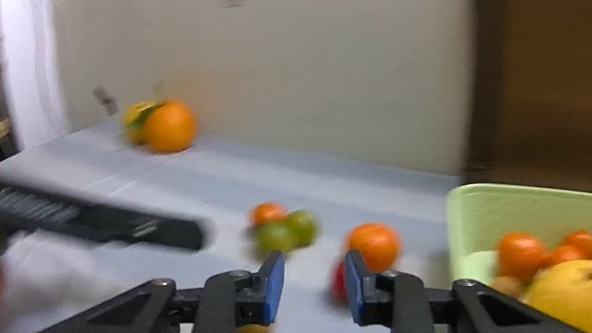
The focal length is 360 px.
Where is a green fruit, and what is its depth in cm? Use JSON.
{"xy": [274, 235], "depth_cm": 28.3}
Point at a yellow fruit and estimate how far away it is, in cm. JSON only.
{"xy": [580, 293], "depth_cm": 13.5}
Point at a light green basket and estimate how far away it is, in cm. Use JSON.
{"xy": [485, 207], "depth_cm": 25.0}
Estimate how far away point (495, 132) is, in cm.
35.7
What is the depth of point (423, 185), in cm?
42.5
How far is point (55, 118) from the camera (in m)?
0.782
